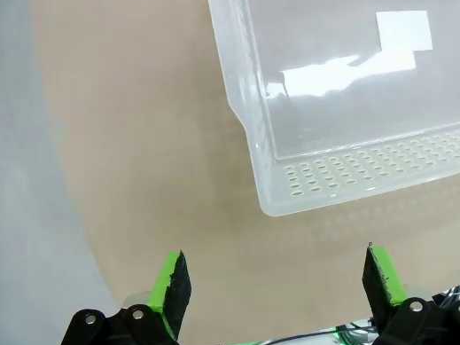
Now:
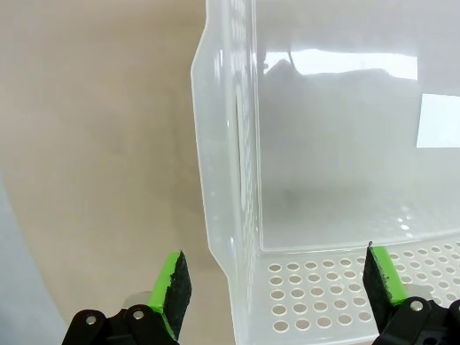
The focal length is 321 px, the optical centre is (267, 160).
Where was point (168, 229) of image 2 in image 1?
[198, 151]
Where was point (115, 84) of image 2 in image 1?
[148, 41]
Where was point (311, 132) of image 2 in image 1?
[297, 51]
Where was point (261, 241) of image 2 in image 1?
[275, 152]
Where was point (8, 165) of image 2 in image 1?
[59, 126]
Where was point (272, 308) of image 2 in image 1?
[289, 186]
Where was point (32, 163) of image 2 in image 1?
[81, 118]
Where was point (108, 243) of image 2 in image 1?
[148, 176]
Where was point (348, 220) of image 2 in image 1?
[343, 121]
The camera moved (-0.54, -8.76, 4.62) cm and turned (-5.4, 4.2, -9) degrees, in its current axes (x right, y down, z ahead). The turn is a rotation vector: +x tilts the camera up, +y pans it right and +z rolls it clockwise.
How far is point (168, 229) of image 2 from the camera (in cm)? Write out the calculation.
Same point in image 1: (198, 151)
Lens distortion: too large to triangulate
Estimated depth ~ 20.4 cm
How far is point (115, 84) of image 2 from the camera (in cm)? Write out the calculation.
Same point in image 1: (148, 41)
Lens distortion: too large to triangulate
Estimated depth ~ 16.9 cm
